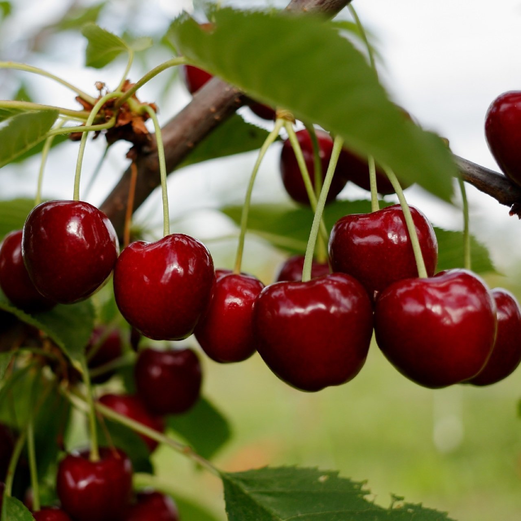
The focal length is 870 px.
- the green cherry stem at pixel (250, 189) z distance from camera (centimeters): 22
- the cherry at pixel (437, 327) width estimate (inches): 1
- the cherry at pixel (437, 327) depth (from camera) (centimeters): 18
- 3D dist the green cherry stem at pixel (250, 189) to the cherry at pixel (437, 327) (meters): 0.07
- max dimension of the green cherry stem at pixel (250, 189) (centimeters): 4
